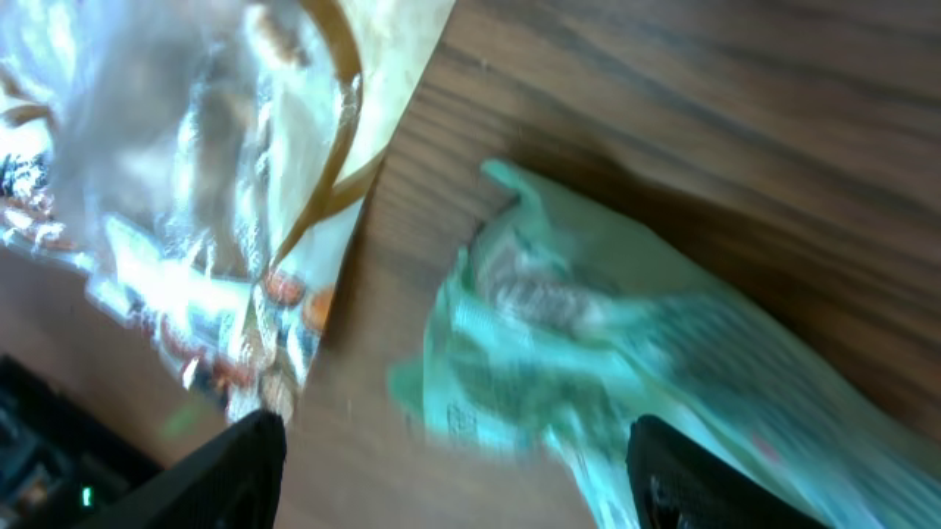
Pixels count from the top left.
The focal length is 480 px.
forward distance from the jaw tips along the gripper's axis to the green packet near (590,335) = 15 mm.
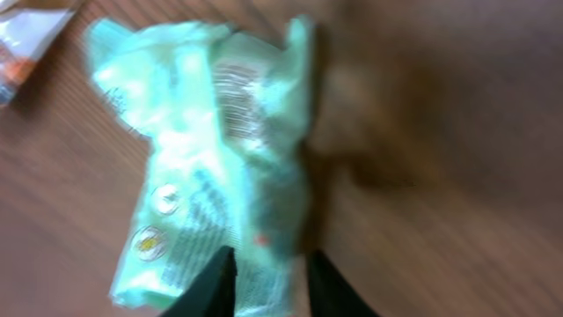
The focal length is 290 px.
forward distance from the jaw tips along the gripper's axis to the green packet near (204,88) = 22 mm.
